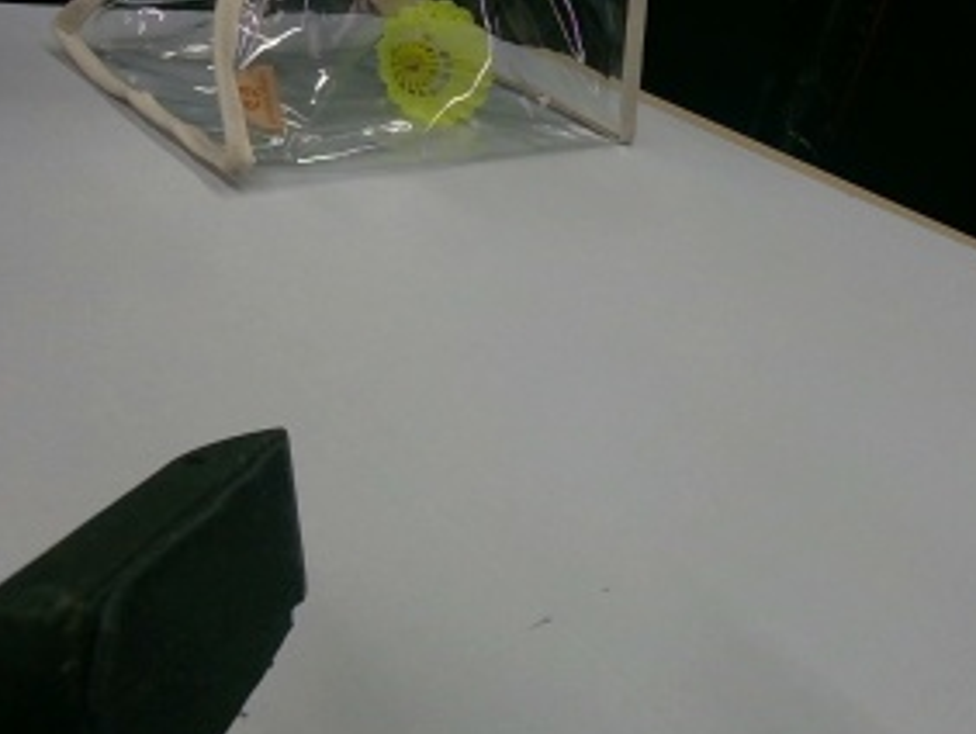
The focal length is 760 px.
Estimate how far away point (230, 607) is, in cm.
7.2
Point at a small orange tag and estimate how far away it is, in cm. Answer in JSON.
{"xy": [257, 77], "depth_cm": 33.7}
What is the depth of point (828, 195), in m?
0.459
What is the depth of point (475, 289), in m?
0.287
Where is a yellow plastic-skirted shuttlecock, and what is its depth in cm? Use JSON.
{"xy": [434, 57], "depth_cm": 43.8}
